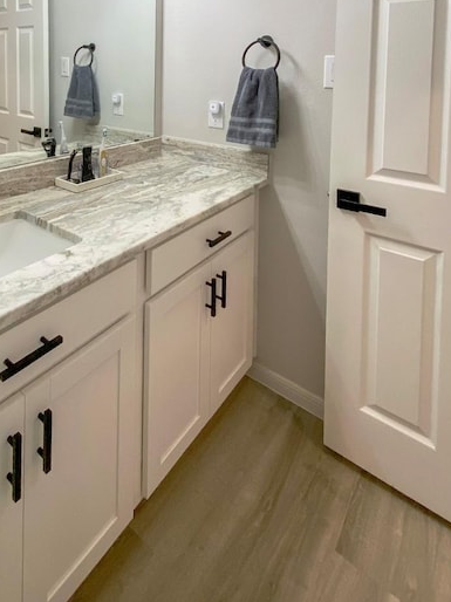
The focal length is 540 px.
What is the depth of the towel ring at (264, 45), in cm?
204.1
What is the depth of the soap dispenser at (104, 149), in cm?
203.5
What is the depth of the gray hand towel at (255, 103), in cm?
204.7
